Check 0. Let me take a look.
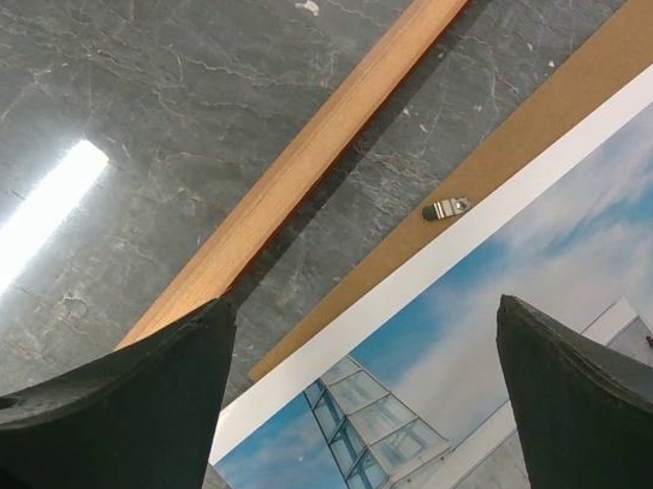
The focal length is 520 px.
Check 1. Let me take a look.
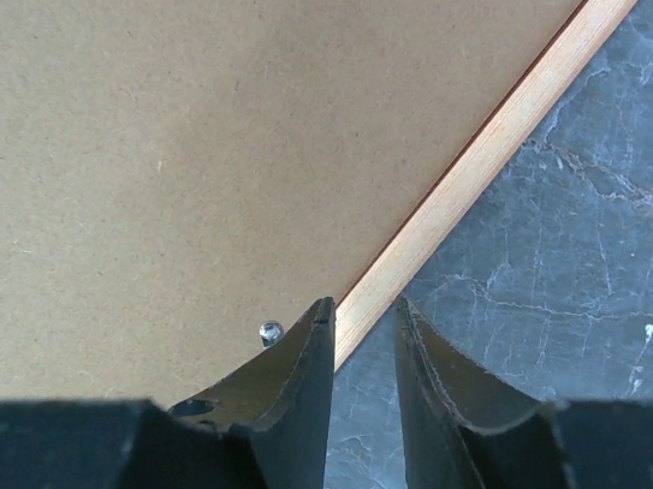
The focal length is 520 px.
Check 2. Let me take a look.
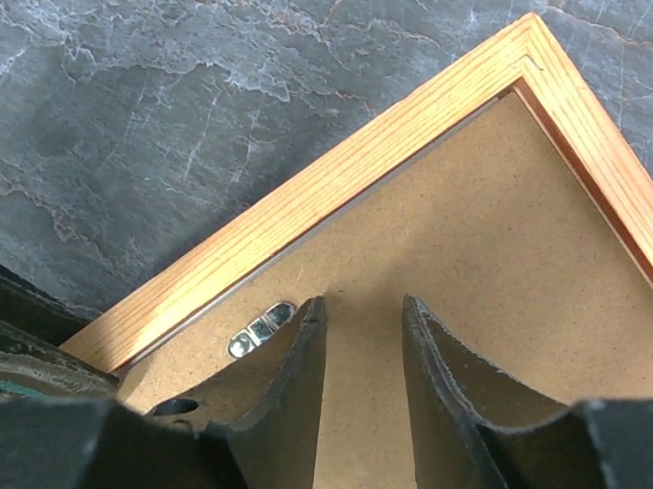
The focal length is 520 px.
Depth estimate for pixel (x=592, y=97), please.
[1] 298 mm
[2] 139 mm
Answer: 2
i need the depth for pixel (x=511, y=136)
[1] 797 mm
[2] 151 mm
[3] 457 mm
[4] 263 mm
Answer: 2
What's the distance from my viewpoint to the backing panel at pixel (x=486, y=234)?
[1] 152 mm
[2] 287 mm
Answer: 1
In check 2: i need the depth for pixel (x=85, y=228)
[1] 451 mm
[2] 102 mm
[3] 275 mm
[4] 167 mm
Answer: 4
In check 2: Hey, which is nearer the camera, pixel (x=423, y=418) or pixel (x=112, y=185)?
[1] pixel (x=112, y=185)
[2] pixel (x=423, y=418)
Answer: 2
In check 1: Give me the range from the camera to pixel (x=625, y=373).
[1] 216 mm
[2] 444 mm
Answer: 1
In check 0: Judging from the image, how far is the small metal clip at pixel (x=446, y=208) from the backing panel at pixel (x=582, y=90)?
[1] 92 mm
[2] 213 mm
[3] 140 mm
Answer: 1
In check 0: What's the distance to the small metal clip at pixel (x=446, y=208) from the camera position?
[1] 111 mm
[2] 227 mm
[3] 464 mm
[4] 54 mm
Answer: 2
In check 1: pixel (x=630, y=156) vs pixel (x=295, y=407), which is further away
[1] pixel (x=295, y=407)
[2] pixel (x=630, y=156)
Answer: 2
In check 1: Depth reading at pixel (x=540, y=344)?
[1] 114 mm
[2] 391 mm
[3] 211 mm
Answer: 3
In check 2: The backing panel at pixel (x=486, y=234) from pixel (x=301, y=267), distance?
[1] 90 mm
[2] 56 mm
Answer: 2
